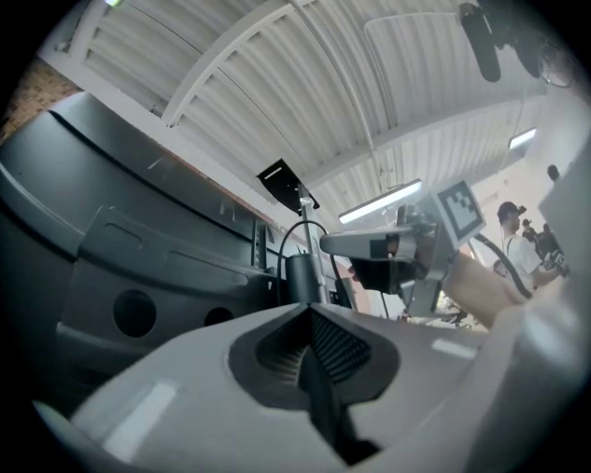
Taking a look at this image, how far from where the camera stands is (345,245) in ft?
0.496

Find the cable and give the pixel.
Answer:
(324, 399)

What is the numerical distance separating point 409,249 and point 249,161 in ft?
5.420

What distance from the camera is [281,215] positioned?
186.3 cm

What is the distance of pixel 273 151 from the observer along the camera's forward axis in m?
1.348

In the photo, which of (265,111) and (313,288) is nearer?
(313,288)

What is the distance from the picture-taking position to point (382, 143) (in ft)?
3.653

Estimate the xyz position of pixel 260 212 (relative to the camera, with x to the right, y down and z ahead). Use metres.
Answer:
(-0.371, -0.261, 1.483)

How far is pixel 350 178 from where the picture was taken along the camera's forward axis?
171.2 cm

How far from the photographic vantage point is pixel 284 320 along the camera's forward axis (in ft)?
0.276

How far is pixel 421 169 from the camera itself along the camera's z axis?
1.526 m

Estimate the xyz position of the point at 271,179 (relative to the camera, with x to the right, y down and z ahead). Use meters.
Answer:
(-0.080, -0.187, 0.441)

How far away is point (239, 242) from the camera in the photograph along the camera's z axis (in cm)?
27.1

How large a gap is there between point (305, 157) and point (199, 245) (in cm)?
156.2

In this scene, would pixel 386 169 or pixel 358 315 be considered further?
pixel 386 169

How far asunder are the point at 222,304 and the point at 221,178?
1400mm

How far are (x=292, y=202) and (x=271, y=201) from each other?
1.353 m

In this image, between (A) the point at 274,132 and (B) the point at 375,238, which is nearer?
(B) the point at 375,238
